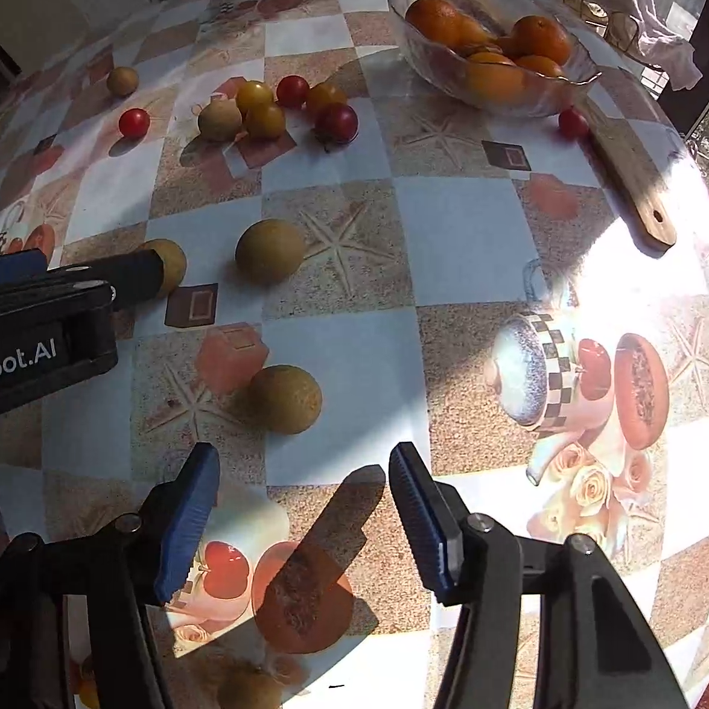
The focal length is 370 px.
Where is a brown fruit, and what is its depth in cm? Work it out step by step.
Position in the image: (270, 251)
Edge pixels: (245, 276), (294, 226)
Apparent span = sqrt((294 - 245)**2 + (276 - 226)**2) = 70 px
Actual span ~ 2.8 cm
Depth = focal length * actual span / apparent span = 370 * 2.8 / 70 = 14.8 cm
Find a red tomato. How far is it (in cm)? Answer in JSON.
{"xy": [136, 120], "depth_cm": 18.3}
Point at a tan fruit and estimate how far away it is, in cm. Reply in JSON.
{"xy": [172, 256], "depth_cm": 14.9}
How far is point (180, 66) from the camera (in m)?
0.21
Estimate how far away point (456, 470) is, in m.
0.13
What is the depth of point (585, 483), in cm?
11.4
